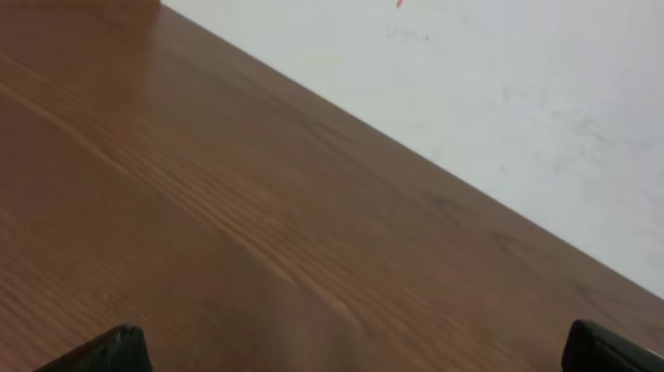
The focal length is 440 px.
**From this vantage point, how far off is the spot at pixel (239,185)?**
Depth: 40.9 centimetres.

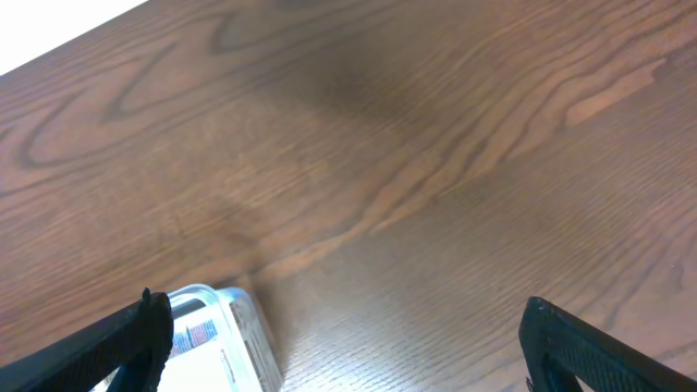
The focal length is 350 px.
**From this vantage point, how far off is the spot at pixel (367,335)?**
Depth: 33.2 centimetres.

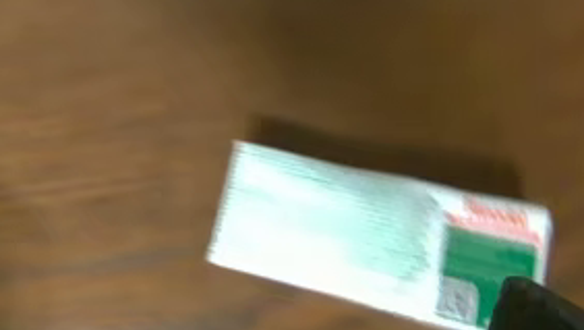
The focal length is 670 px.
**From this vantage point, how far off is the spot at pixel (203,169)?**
Depth: 30.1 centimetres.

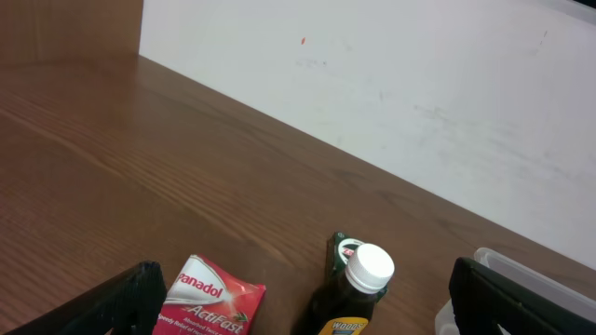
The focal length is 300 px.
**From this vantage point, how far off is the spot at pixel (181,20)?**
Depth: 61.2 centimetres.

